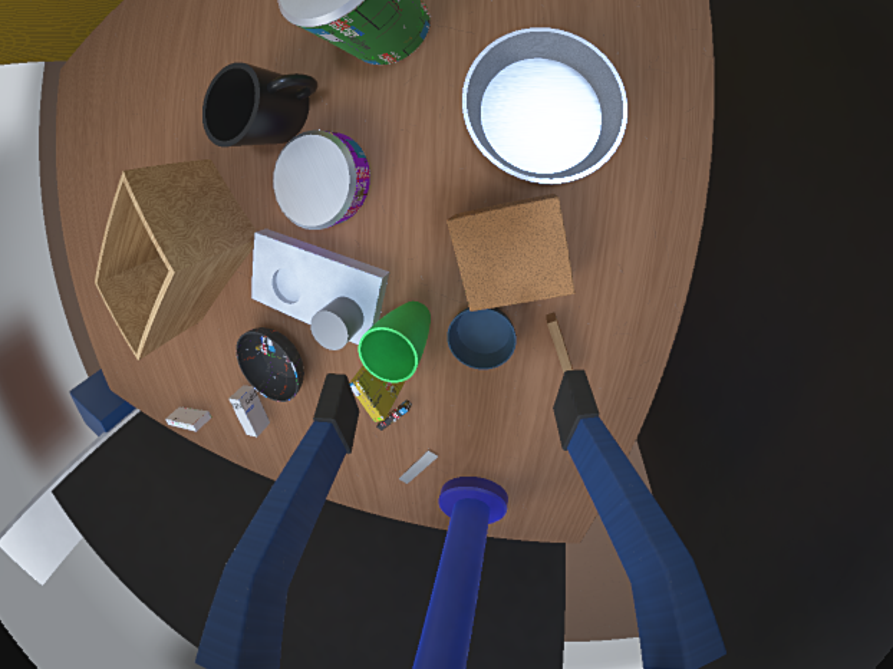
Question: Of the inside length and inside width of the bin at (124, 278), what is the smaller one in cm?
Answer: around 10.7 centimetres

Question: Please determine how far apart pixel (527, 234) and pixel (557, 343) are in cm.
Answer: around 10.2 centimetres

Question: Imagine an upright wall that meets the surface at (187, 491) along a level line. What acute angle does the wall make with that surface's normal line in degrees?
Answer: around 90 degrees

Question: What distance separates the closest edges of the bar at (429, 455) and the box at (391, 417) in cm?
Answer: around 5.8 centimetres

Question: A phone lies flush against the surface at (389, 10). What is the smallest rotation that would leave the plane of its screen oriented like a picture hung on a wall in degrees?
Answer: around 0 degrees

